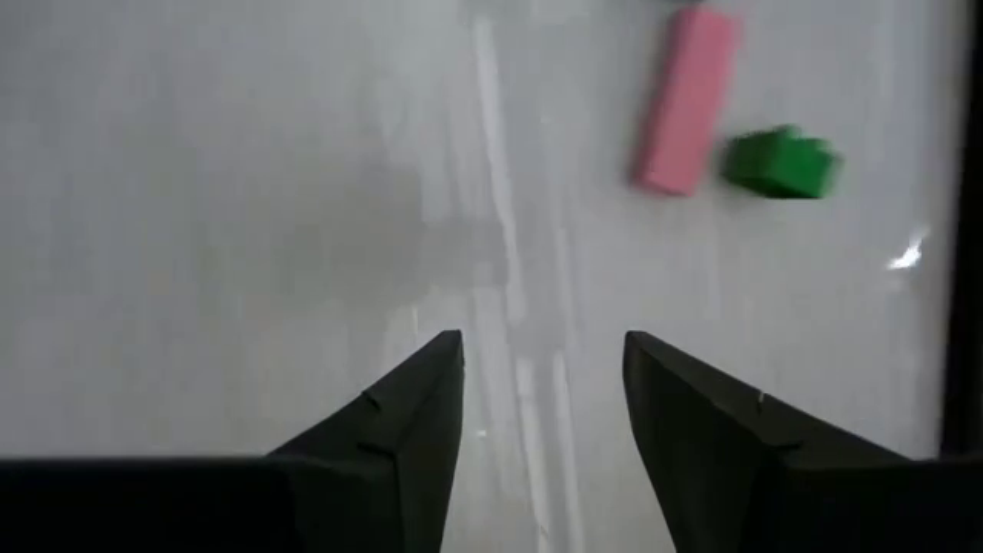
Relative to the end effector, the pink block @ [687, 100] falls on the right.
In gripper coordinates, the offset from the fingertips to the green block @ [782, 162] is 109mm right, 28mm up and 112mm forward.
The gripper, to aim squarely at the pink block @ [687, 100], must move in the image up.
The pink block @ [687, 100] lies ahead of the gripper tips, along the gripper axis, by 129mm.
